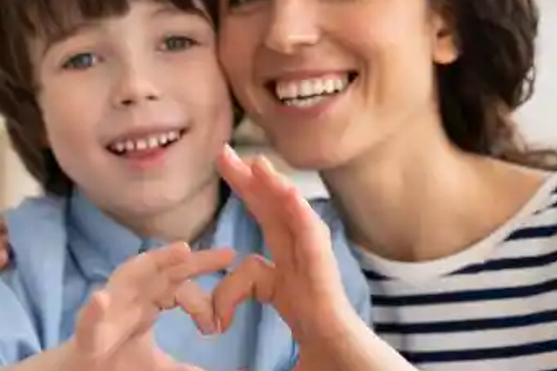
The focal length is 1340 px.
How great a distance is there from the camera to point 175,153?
3.89 ft

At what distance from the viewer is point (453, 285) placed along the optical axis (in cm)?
122

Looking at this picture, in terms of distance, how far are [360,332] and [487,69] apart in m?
0.48

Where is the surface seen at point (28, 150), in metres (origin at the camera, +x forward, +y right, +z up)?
(1.34, -0.25, 0.03)

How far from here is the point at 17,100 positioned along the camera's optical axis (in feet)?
4.27

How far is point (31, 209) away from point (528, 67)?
508 mm

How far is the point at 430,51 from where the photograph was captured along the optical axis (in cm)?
127

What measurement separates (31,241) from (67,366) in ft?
0.95

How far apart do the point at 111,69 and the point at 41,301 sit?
22cm

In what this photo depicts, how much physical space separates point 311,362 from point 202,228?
0.34m

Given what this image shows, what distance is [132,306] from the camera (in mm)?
912

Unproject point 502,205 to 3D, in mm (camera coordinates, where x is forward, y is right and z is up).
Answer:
(1251, 209, -19)

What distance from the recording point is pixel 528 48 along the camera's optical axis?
133cm

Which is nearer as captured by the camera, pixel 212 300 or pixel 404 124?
pixel 212 300

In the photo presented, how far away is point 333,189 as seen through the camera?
1.31 metres

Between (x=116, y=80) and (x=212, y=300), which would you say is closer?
(x=212, y=300)

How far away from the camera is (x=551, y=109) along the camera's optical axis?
4.17m

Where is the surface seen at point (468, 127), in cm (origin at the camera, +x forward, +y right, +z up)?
(135, 19, 6)

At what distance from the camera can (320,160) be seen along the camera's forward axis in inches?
47.0

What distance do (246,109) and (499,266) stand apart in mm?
275

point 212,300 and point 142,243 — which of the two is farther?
point 142,243
